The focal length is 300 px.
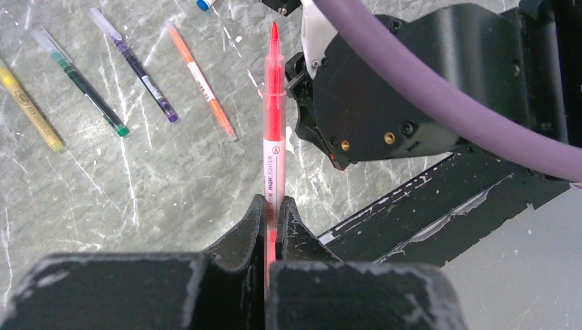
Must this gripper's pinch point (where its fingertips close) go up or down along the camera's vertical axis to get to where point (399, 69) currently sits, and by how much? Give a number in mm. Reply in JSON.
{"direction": "up", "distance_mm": 40}

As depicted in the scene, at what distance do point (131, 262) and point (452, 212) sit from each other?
421 millimetres

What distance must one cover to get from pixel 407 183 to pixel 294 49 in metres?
0.221

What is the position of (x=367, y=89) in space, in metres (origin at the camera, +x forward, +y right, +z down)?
(0.113, 0.029, -0.029)

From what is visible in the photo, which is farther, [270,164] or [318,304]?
[270,164]

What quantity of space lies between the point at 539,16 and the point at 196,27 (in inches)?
12.93

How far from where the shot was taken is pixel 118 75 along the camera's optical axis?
13.14 inches

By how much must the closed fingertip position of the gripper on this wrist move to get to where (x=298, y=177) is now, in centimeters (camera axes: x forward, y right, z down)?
(21.1, 1.6, -0.4)

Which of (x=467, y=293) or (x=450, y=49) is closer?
(x=450, y=49)

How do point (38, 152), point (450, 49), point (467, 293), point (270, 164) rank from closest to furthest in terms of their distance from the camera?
point (450, 49), point (270, 164), point (38, 152), point (467, 293)

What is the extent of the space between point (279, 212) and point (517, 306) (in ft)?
1.482

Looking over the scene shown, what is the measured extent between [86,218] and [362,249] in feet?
1.054

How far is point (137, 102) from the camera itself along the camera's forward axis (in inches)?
13.23

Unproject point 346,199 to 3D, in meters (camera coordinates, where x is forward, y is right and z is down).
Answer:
(0.368, 0.070, 0.040)

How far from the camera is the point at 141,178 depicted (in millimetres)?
335

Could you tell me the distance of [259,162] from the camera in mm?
354

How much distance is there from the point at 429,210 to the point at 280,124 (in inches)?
12.88

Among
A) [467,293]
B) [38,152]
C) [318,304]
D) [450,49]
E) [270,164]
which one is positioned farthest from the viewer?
[467,293]

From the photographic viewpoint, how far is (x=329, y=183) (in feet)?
1.198

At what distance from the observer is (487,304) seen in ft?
1.275

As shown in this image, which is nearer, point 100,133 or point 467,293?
point 100,133

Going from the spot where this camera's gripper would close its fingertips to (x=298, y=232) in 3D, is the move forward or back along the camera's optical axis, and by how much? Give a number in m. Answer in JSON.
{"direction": "back", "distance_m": 0.055}

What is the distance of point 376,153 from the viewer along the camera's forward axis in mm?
114

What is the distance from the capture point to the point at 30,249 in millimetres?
317

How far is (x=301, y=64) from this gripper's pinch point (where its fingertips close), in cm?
11.4

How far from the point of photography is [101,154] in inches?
12.96

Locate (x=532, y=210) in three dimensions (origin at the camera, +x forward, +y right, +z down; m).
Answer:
(0.401, 0.331, 0.060)
